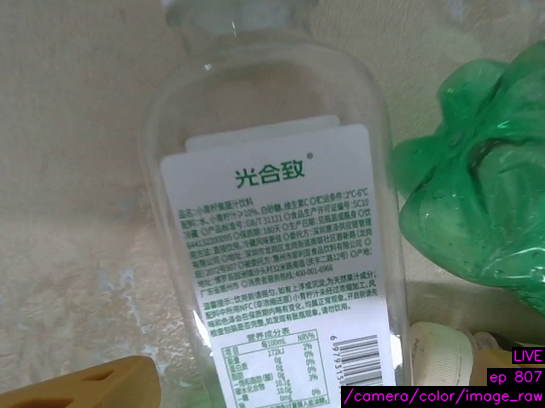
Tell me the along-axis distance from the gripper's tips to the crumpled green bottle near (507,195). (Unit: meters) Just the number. 0.013
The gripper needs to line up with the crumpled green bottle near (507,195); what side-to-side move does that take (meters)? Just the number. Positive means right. 0.045
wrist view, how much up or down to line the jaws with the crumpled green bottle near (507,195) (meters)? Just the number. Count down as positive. -0.041
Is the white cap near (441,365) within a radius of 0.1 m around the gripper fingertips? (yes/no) Yes
